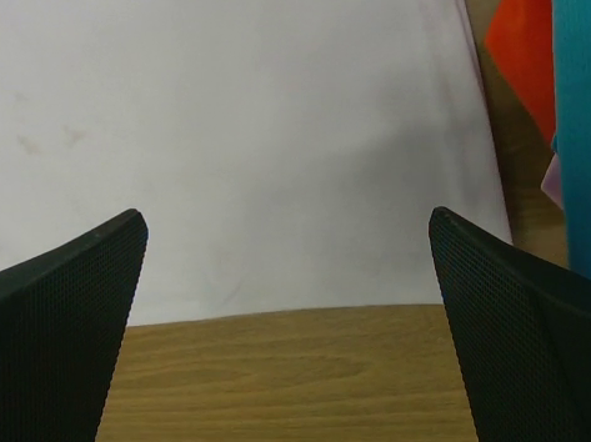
Question: The white cloth @ (216, 43) — how far ahead of the fingertips along the approach axis, in inches? Format: JSON
Answer: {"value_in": 3.9}

Question: Which direction and how far sideways to align the fingertips with the white cloth @ (216, 43), in inches? Format: JSON Positive means right.
Answer: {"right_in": -1.3}

